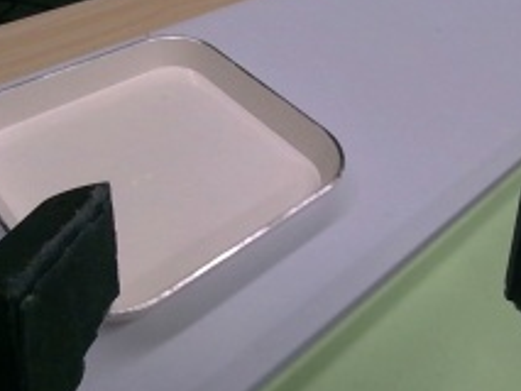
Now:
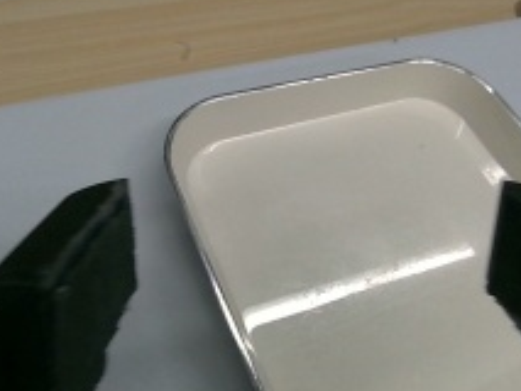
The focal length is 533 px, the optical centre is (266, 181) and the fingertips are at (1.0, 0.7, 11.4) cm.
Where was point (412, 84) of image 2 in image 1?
[155, 57]
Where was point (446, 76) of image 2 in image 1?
[179, 46]
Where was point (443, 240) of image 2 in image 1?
[196, 165]
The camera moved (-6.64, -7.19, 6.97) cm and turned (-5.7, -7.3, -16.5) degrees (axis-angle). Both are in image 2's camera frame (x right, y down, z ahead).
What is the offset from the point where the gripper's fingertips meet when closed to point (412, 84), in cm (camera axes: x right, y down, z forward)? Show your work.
In image 1: (155, 57)
Lens distortion: small
Without the rotation = (155, 57) rotated by (5.7, 7.3, 16.5) degrees = (269, -15)
Disparity in x = 269 − 412 = -143 px
Pixels from centre = 269 − 266 = 3 px
Depth = (focal length × move right − pixels from centre × move ahead) ÷ disparity = (533 × (-6.64) − 3 × 6.97) ÷ (-143) = (-3539.12 − 20.91) ÷ (-143) = -3560.03 ÷ (-143) = 24.9 cm
Right of the camera = (x − centre x) × depth ÷ focal length = (412 − 266) × 24.9 ÷ 533 = 6.8 cm
Down from the camera = (y − centre y) × depth ÷ focal length = (84 − 181) × 24.9 ÷ 533 = -4.5 cm
Offset = (right, down, depth) − fingertips = (6.8, -4.5, 24.9) − (1.0, 0.7, 11.4) = (5.8, -5.2, 13.5) cm
If I closed now, would that point be between the fingertips? no
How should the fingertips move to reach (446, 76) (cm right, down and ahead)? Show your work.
In image 1: (179, 46)
Lens distortion: small
Without the rotation = (179, 46) rotated by (5.7, 7.3, 16.5) degrees = (296, -20)
Disparity in x = 296 − 446 = -150 px
Pixels from centre = 296 − 266 = 30 px
Depth = (focal length × move right − pixels from centre × move ahead) ÷ disparity = (533 × (-6.64) − 30 × 6.97) ÷ (-150) = (-3539.12 − 209.1) ÷ (-150) = -3748.22 ÷ (-150) = 25.0 cm
Right of the camera = (x − centre x) × depth ÷ focal length = (446 − 266) × 25.0 ÷ 533 = 8.4 cm
Down from the camera = (y − centre y) × depth ÷ focal length = (76 − 181) × 25.0 ÷ 533 = -4.9 cm
Offset = (right, down, depth) − fingertips = (8.4, -4.9, 25.0) − (1.0, 0.7, 11.4) = (7.4, -5.6, 13.6) cm
If I closed now, would that point be between the fingertips? no
